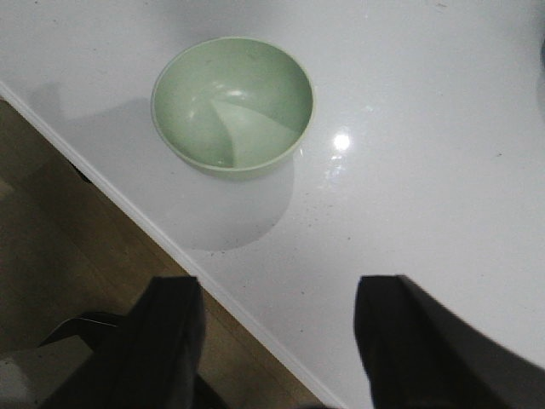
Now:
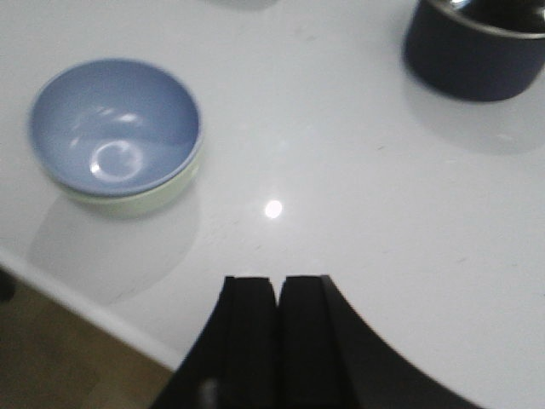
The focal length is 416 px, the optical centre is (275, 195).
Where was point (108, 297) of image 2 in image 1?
[200, 255]
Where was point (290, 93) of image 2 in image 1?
[409, 69]
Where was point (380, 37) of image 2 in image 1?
[524, 16]
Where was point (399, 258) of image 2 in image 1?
[491, 282]
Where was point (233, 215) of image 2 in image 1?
[327, 197]
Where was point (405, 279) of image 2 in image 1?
[493, 306]
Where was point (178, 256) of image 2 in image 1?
[268, 229]
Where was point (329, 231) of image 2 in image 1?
[422, 236]
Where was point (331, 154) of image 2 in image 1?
[441, 150]
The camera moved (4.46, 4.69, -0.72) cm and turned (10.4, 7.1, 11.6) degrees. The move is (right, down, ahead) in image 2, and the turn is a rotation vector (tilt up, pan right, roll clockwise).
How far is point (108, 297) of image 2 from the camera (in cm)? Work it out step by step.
In image 1: (200, 255)
Lens distortion: small
Without the rotation = (200, 255) rotated by (-10.4, -7.1, -11.6) degrees = (163, 358)
Disparity in y = 358 - 297 = 61 px
Pixels from centre = 358 - 195 = 163 px
Depth = (focal length * move down - pixels from centre * move ahead) / disparity = (416 * 4.69 - 163 * (-0.72)) / 61 = (1951.04 - (-117.36)) / 61 = 2068.4 / 61 = 33.9 cm
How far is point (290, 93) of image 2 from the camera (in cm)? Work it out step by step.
In image 1: (409, 69)
Lens distortion: small
Without the rotation = (409, 69) rotated by (-10.4, -7.1, -11.6) degrees = (331, 132)
Disparity in x = 331 - 290 = 41 px
Pixels from centre = 331 - 275 = 56 px
Depth = (focal length * move right - pixels from centre * move ahead) / disparity = (416 * 4.46 - 56 * (-0.72)) / 41 = (1855.36 - (-40.32)) / 41 = 1895.68 / 41 = 46.2 cm
